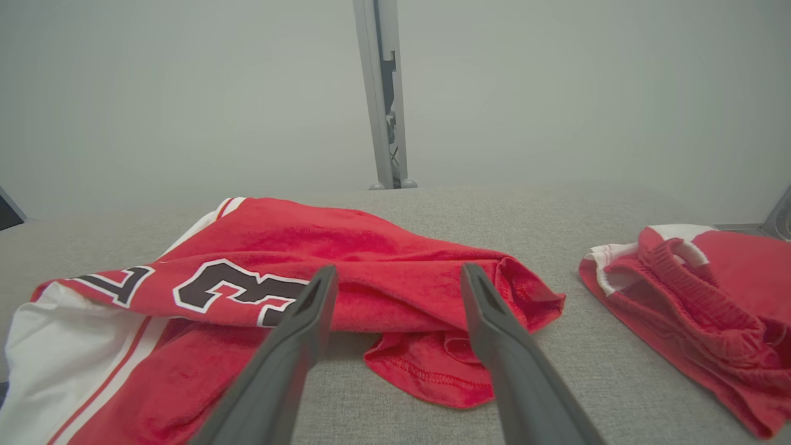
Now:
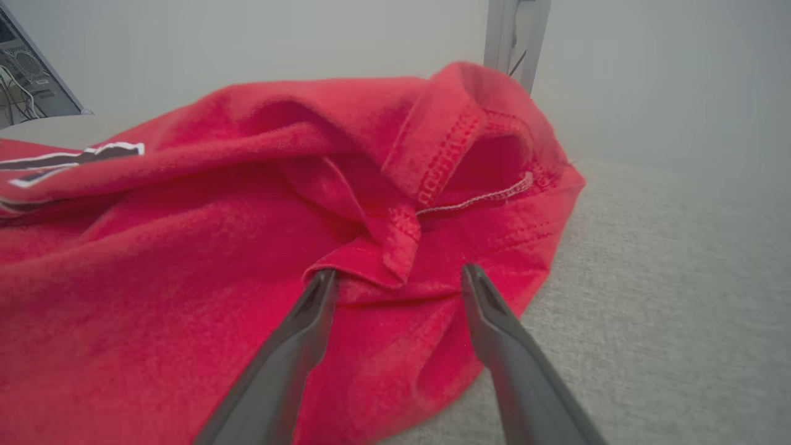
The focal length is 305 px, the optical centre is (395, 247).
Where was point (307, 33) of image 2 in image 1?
[247, 138]
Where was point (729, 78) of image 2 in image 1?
[507, 134]
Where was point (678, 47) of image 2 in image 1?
[475, 123]
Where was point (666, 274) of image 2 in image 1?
[451, 216]
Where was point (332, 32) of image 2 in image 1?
[266, 136]
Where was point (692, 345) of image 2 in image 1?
[457, 231]
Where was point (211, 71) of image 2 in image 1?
[163, 171]
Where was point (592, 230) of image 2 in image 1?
[425, 208]
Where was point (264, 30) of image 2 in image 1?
[212, 138]
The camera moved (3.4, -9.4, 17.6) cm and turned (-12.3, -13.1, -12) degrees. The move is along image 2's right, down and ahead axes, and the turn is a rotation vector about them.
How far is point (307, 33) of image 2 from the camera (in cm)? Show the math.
Same point in image 1: (247, 138)
Lens distortion: small
Corrected for the turn = (247, 138) rotated by (12.3, 13.1, 12) degrees = (347, 45)
Shift in x = 347 - 307 = 40 px
Pixels from centre = 347 - 395 = -48 px
Depth = (focal length * move right - pixels from centre * move ahead) / shift = (305 * 3.4 - (-48) * 17.6) / 40 = (1037 - (-844.8)) / 40 = 1881.8 / 40 = 47.0 cm
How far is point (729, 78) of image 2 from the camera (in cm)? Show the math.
Same point in image 1: (507, 134)
Lens distortion: too large to triangulate
Depth ≈ 33.5 cm
